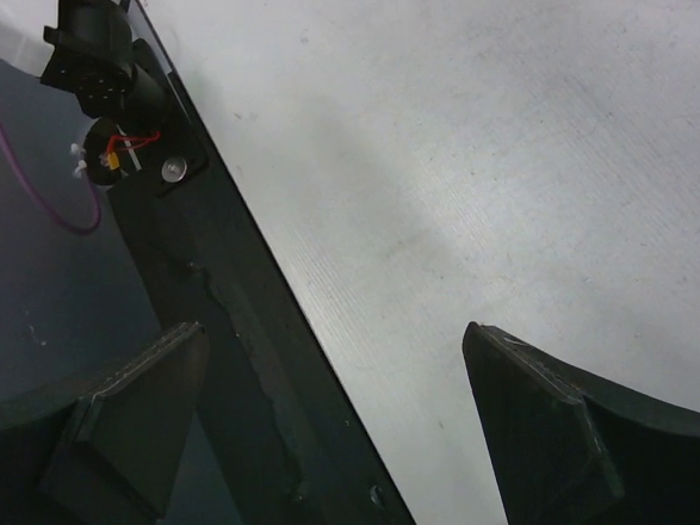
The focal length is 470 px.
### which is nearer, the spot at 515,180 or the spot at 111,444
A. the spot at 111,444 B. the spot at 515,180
A. the spot at 111,444

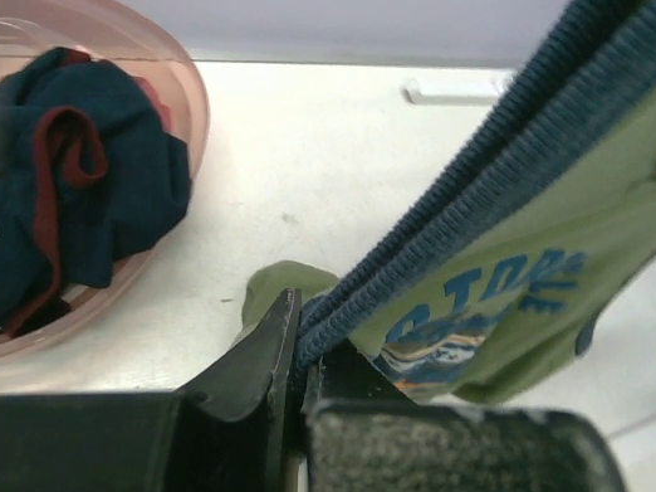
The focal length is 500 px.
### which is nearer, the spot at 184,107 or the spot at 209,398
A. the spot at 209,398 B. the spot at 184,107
A. the spot at 209,398

